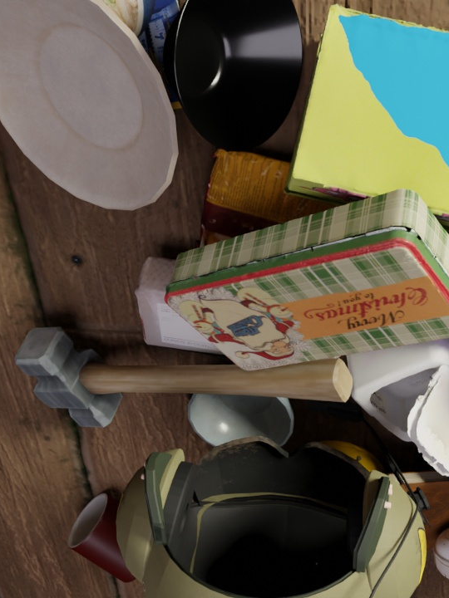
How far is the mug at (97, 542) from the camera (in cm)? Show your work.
Edges: (106, 491), (125, 582)
Real size ~ 11.3 cm
Apparent size = sqrt((125 - 106)**2 + (582 - 491)**2) = 93 px
Focal length ~ 760 px
Depth = focal length * real size / apparent size = 760 * 11.3 / 93 = 92.3 cm
